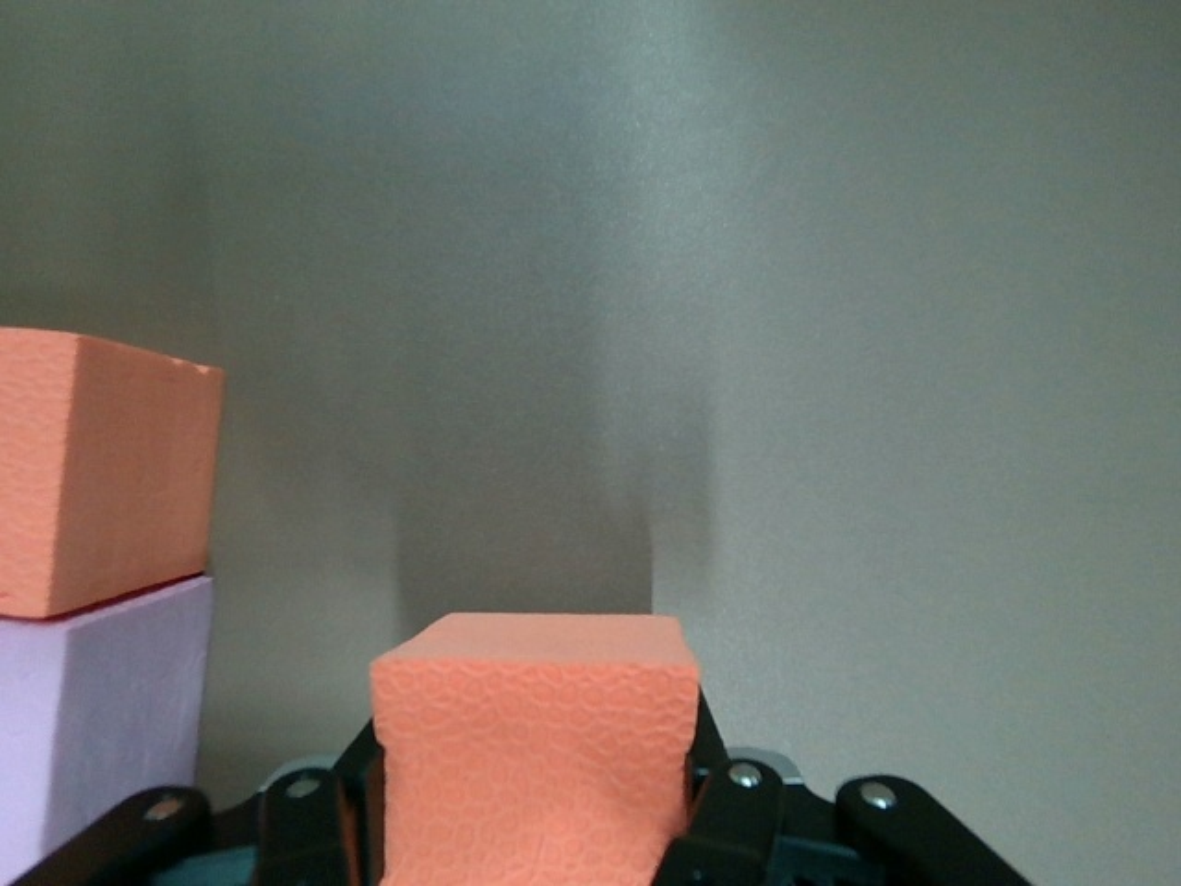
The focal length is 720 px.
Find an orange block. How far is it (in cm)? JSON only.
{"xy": [107, 425], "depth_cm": 15.7}
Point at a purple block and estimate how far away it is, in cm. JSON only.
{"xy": [100, 683], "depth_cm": 15.9}
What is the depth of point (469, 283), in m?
0.210
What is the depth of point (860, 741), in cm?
20.7
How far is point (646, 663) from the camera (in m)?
0.130
